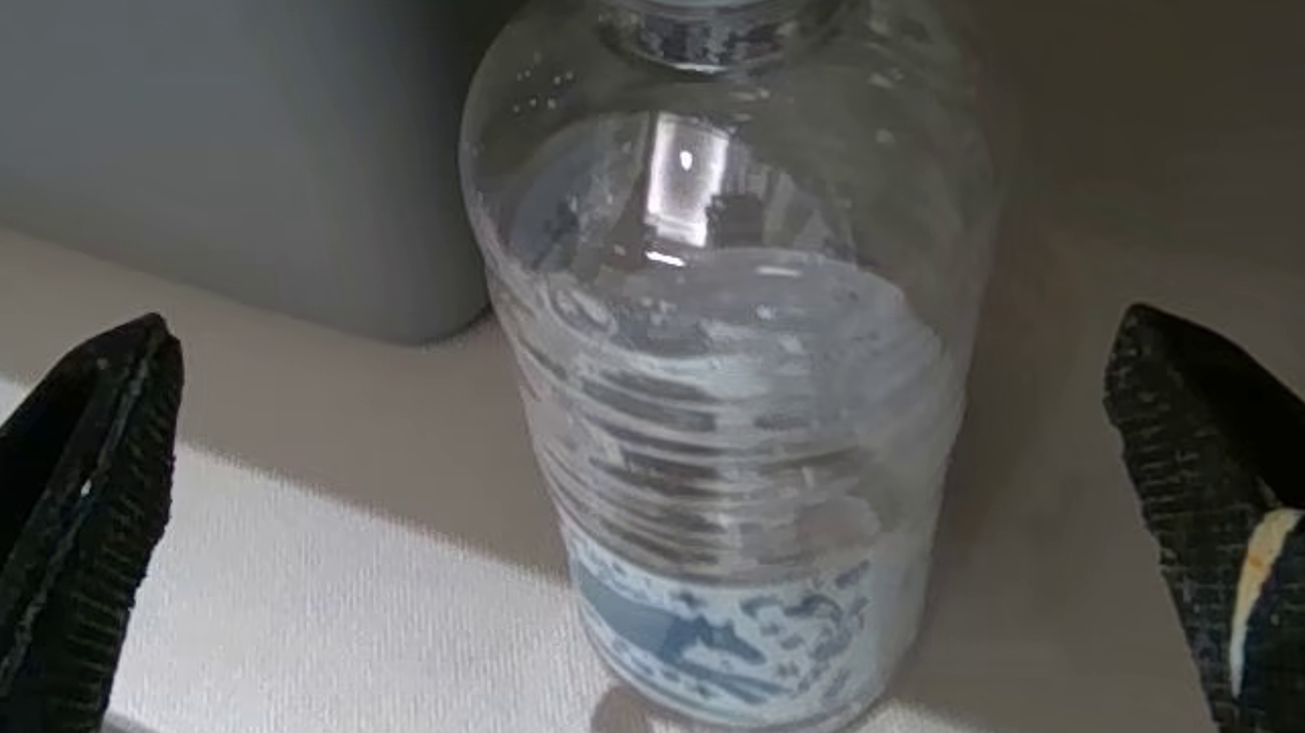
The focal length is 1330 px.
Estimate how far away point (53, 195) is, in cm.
34.9
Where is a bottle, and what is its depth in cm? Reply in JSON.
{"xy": [727, 159], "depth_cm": 16.2}
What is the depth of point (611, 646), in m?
0.25
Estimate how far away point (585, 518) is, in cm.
21.3
